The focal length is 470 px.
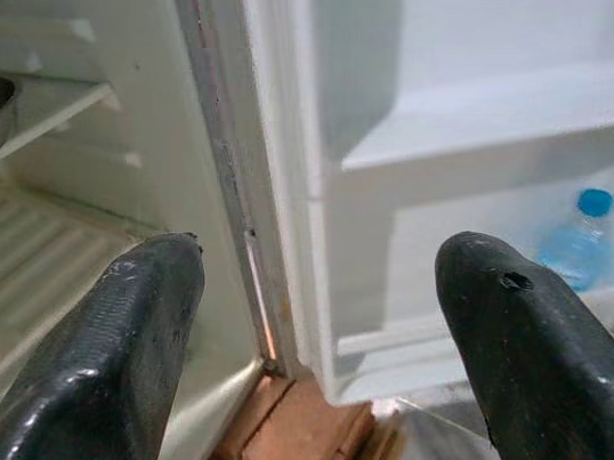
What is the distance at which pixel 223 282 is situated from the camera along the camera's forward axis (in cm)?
57.9

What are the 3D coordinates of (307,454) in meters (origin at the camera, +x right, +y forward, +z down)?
(0.000, 0.619, 0.304)

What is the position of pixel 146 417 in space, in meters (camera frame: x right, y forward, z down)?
(-0.025, 0.069, 0.029)

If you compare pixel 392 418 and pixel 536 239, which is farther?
pixel 392 418

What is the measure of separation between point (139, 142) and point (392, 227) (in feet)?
0.928

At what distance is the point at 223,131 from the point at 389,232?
215 mm

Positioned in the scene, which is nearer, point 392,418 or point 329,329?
point 329,329

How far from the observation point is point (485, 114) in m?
0.385

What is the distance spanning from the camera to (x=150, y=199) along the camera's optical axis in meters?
0.526

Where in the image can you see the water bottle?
(578, 248)

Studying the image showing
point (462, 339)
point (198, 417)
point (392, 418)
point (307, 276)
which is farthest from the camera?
point (392, 418)

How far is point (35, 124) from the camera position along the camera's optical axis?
371 mm

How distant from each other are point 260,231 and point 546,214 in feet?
1.007

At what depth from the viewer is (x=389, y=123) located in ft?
1.270

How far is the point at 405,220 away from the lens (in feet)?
1.653

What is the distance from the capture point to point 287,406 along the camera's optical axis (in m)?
0.662

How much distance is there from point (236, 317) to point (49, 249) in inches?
9.79

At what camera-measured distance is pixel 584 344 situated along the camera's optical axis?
0.202 feet
